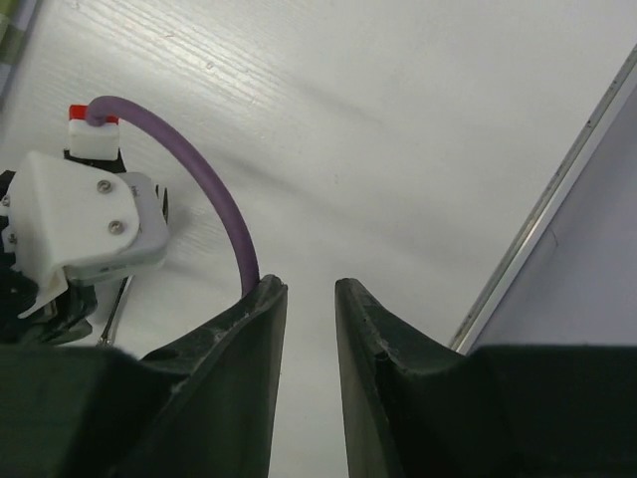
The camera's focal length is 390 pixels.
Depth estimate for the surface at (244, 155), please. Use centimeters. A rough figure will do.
28 cm

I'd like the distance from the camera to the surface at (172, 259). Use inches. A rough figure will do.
12 in

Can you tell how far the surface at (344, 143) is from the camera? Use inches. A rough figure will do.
11 in

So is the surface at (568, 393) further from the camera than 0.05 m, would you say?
no

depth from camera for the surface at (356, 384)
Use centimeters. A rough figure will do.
9 cm

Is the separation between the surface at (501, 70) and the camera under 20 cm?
no

